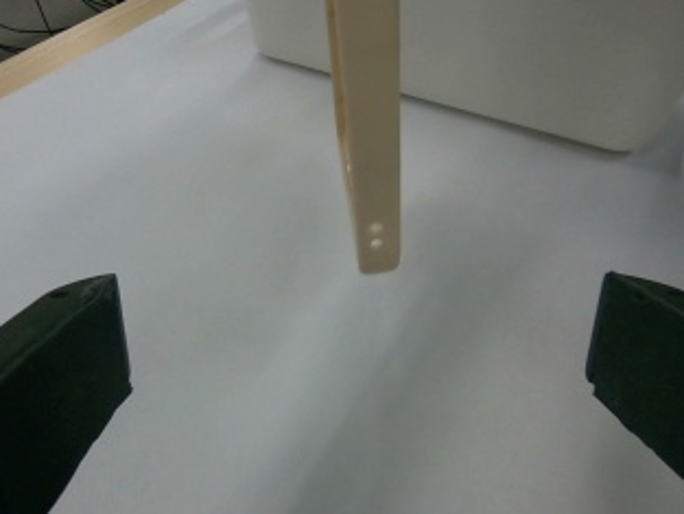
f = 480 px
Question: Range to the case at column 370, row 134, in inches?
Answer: 4.3 in.

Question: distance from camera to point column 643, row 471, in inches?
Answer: 6.7 in.

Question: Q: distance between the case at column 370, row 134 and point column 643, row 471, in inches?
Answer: 6.2 in.

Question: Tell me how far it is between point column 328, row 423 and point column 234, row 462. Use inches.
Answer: 1.5 in.

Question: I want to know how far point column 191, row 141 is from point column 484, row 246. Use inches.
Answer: 7.3 in.

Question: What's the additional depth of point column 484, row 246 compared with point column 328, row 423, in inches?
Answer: 2.3 in.

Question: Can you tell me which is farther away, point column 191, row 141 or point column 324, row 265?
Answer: Point column 191, row 141.

